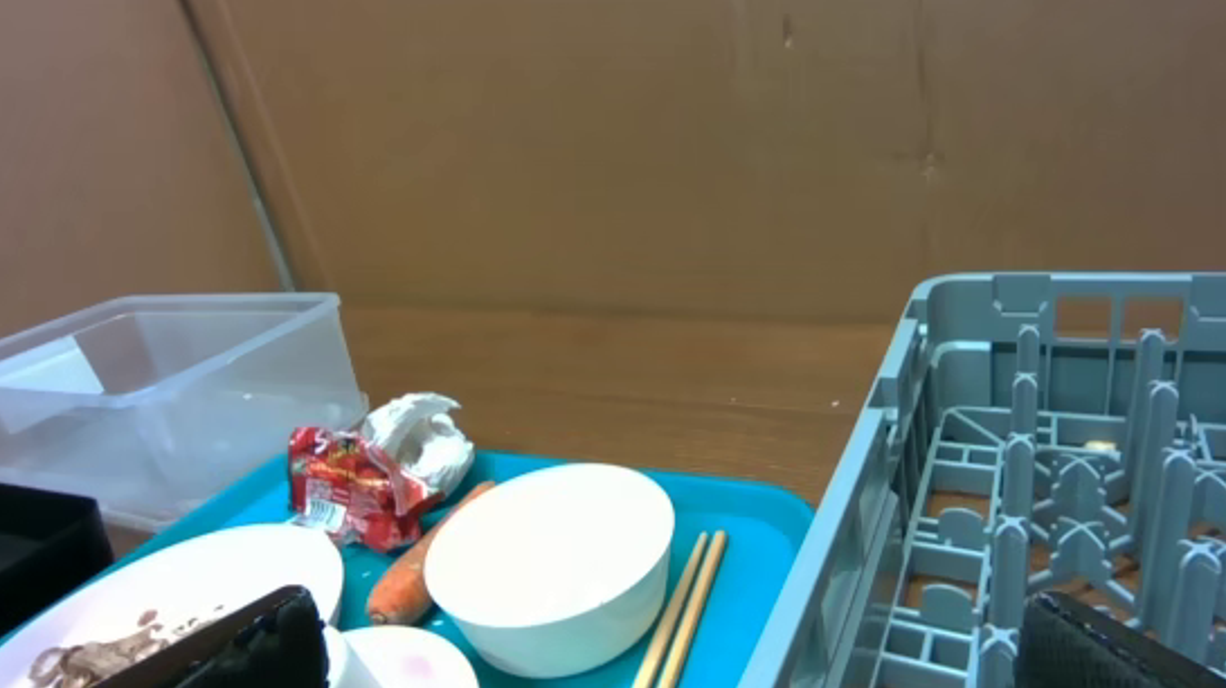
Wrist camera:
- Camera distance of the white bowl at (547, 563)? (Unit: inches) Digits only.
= 13.6
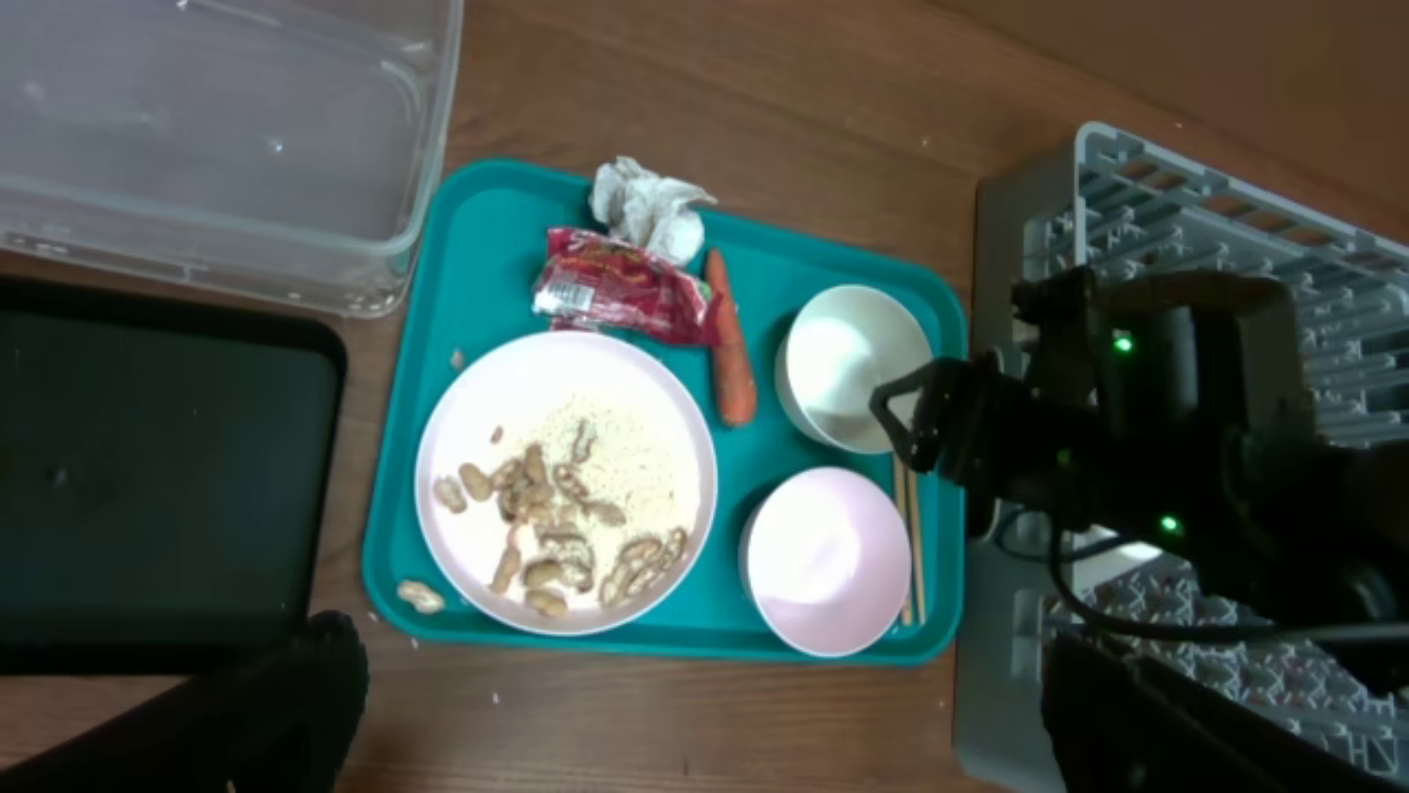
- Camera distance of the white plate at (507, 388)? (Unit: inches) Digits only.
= 17.6
